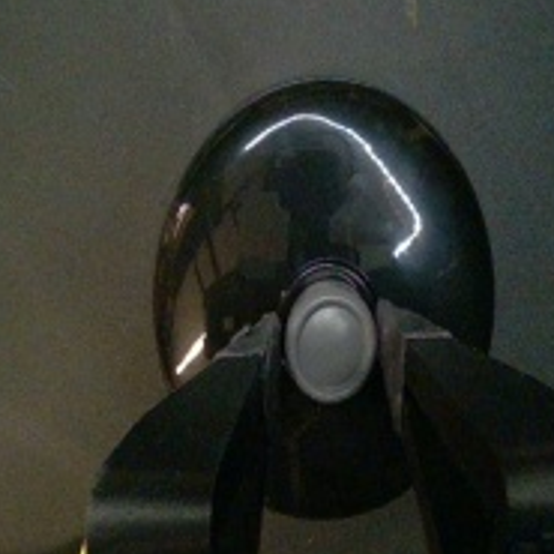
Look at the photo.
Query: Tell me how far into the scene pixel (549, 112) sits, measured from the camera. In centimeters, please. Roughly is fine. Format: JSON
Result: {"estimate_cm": 14}
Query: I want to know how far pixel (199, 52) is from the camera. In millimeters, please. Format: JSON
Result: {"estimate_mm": 141}
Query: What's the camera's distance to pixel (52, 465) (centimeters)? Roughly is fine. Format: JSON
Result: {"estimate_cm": 16}
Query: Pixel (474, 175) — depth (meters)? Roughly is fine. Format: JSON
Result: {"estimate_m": 0.14}
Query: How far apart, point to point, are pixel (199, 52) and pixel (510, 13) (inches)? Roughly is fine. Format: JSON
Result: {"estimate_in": 4}
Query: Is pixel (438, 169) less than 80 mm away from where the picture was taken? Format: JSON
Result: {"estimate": false}
